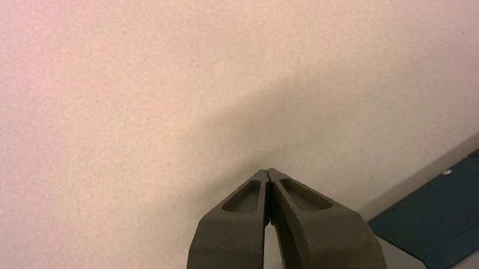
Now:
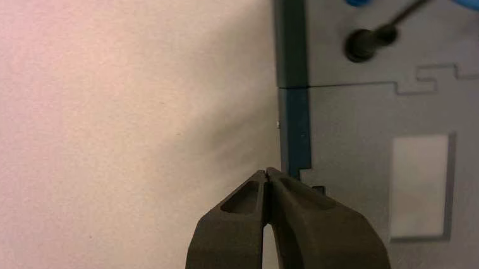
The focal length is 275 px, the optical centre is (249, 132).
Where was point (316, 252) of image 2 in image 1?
on the gripper
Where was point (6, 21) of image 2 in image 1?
[83, 78]
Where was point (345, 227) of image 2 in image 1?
on the gripper
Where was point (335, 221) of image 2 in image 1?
on the gripper
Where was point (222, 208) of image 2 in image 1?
on the gripper
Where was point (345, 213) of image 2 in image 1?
on the gripper
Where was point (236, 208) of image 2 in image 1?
on the gripper
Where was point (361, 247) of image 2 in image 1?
on the gripper
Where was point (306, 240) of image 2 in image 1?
on the gripper
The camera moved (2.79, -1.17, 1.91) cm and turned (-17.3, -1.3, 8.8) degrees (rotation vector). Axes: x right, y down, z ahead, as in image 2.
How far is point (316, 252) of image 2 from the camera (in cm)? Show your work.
Match in image 1: it moves with the camera, so can't triangulate
Depth by eye ≈ 7.0 cm
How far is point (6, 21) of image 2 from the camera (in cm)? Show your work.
Match in image 1: (83, 78)
Lens distortion: small
Corrected for the turn = (83, 78) rotated by (17.3, 1.3, -8.8) degrees = (62, 15)
Shift in x = 62 - 6 = 56 px
Pixels from centre = 62 - 249 = -187 px
Depth = (focal length × move right - pixels from centre × move ahead) / shift = (275 × 2.79 - (-187) × 1.91) / 56 = (767.25 - (-357.17)) / 56 = 1124.42 / 56 = 20.1 cm
